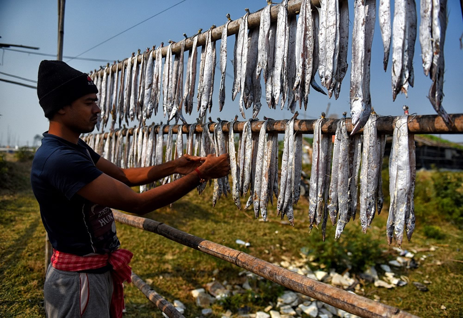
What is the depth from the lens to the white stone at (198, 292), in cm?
430.5
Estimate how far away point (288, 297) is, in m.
4.234
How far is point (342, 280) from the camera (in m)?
4.652
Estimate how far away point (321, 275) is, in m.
4.770
